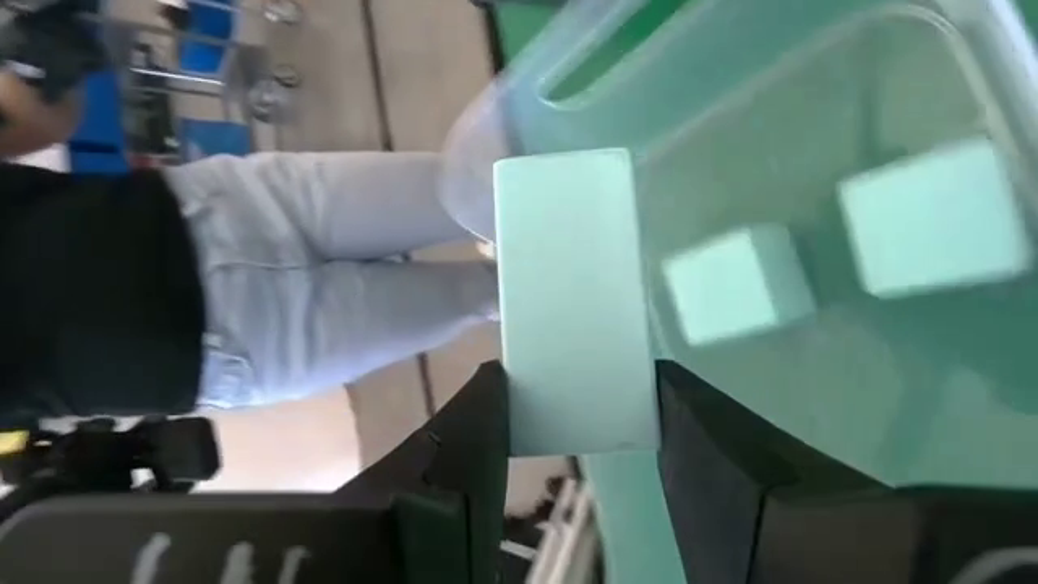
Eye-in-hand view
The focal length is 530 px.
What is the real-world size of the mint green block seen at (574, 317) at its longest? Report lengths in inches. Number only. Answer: 2.2
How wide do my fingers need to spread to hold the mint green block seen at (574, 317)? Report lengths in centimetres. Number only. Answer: 2.6
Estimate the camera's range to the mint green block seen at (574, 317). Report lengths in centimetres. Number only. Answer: 9.6
